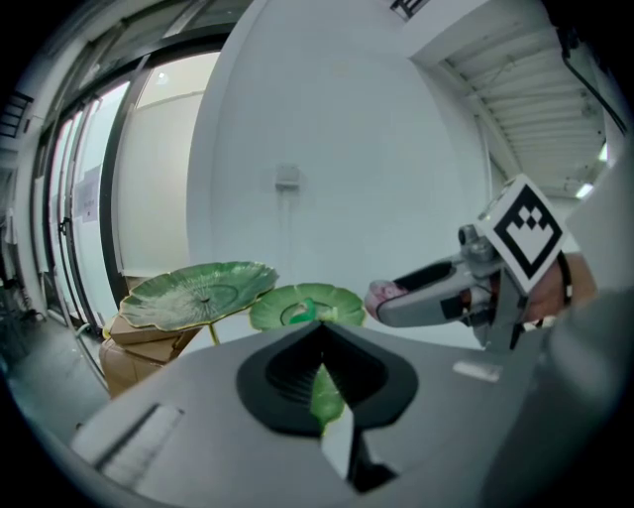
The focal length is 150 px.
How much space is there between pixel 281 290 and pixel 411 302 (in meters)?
0.267

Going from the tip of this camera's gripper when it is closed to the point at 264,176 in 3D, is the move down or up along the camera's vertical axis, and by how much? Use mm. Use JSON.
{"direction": "up", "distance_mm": 315}

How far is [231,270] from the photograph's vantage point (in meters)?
0.201

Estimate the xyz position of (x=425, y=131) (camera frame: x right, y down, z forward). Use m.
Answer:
(0.665, -0.719, 0.657)

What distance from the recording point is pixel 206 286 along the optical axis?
0.544 ft

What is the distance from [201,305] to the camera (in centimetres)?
12.8

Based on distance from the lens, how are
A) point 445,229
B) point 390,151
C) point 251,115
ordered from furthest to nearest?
1. point 445,229
2. point 390,151
3. point 251,115

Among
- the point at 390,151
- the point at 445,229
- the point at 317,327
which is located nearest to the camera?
the point at 317,327

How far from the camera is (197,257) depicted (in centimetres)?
45.4

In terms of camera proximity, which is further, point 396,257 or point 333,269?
point 396,257

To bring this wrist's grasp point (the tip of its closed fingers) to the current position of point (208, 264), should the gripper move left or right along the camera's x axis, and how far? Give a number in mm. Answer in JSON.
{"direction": "left", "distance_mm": 175}

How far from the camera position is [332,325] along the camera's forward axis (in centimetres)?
9.6

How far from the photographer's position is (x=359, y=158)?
1.899 ft

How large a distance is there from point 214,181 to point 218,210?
0.110m

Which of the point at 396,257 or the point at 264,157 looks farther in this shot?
the point at 396,257

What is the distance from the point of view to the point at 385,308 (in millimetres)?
132

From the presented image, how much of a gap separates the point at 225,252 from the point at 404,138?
39.76 inches

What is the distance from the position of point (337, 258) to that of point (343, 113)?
64.5 cm

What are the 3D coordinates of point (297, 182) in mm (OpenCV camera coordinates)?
(-70, -237, 507)

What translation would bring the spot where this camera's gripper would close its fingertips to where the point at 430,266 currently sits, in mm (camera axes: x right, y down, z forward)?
(142, -29, 61)

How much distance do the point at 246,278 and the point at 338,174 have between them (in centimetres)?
54.4

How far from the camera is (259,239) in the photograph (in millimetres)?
528

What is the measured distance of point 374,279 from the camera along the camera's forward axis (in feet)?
2.289

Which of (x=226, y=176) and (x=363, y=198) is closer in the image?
(x=226, y=176)

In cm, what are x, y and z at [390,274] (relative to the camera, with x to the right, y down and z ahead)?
(38.0, 13.4, 72.3)

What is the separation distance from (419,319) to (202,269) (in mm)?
272

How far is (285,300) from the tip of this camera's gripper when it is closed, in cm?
22.2
